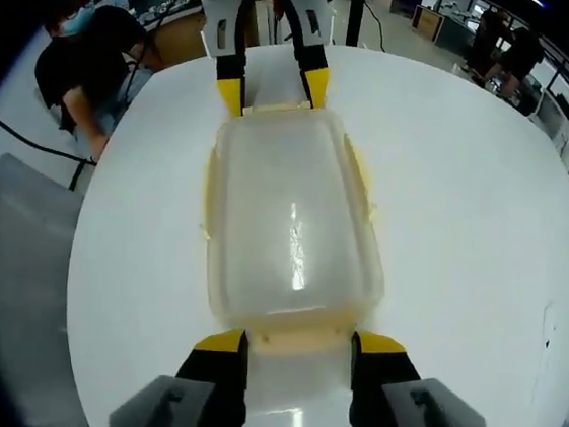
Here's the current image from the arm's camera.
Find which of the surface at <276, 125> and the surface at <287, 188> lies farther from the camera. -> the surface at <276, 125>
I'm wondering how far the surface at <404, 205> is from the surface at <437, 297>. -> approximately 0.08 m
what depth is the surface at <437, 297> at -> approximately 0.12 m
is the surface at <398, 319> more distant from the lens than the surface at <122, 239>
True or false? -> false
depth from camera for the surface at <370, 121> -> approximately 0.19 m
